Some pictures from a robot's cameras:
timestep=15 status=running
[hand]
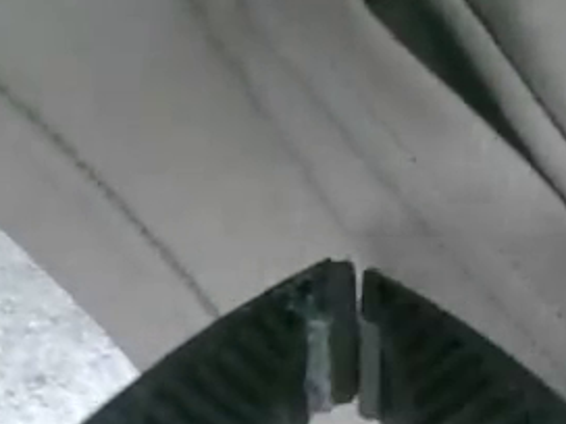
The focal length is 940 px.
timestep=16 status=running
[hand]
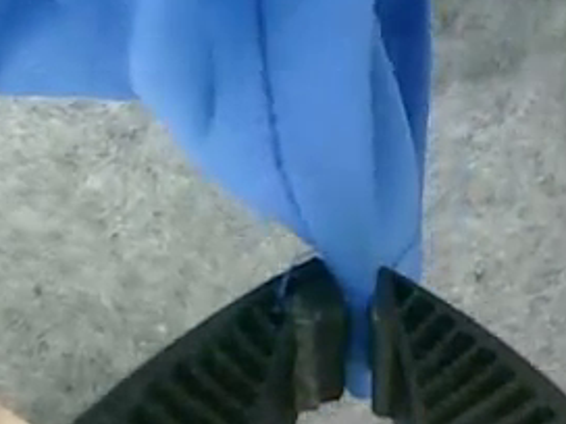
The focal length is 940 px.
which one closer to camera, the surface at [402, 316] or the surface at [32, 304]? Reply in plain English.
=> Going with the surface at [402, 316].
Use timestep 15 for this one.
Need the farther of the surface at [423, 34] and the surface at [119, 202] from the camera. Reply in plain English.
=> The surface at [119, 202] is more distant.
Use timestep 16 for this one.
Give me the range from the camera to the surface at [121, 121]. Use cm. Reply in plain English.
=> I'd estimate 24.6 centimetres.
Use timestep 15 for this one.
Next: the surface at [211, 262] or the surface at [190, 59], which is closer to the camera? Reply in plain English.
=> Closer: the surface at [190, 59]
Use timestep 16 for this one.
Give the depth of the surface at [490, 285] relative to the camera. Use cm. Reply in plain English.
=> Looks like 26.1 centimetres.
